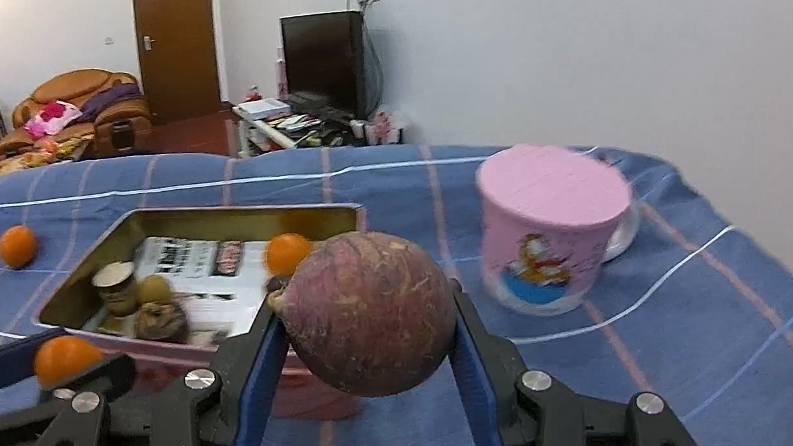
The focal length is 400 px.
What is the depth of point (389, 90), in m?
1.613
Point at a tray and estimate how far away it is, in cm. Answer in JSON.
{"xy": [303, 398], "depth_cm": 17.3}
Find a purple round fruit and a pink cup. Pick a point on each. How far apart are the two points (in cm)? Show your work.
Purple round fruit: at (365, 309), depth ≈ 8.9 cm
Pink cup: at (553, 204), depth ≈ 21.3 cm
Difference in the image plane ≈ 11.2 cm
Depth difference = 21.3 − 8.9 = 12.4 cm
Total distance = √(difference in the image plane² + depth difference²) = √(11.2² + 12.4²) = 16.7 cm
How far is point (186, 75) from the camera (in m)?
3.970
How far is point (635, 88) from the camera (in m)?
0.751
